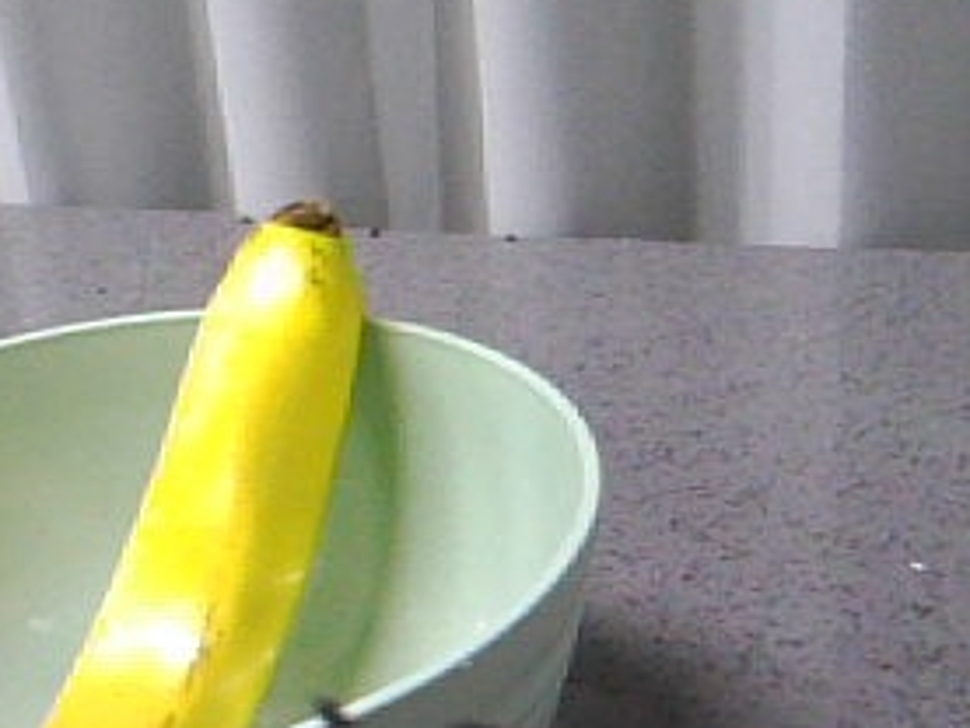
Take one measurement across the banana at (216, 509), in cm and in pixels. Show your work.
Physical size ≈ 4.3 cm
Edges: (149, 482), (318, 551)
Size in the image = √((318 - 149)² + (551 - 482)²) = 183 px
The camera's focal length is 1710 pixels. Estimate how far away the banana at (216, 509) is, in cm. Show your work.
Distance = focal length · physical size / size in the image = 1710 · 4.3 / 183 = 40.2 cm
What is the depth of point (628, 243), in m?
0.736
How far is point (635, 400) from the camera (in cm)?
59.2
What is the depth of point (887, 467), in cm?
53.0
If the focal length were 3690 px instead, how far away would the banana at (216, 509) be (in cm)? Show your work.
Distance = focal length · physical size / size in the image = 3690 · 4.3 / 183 = 86.7 cm
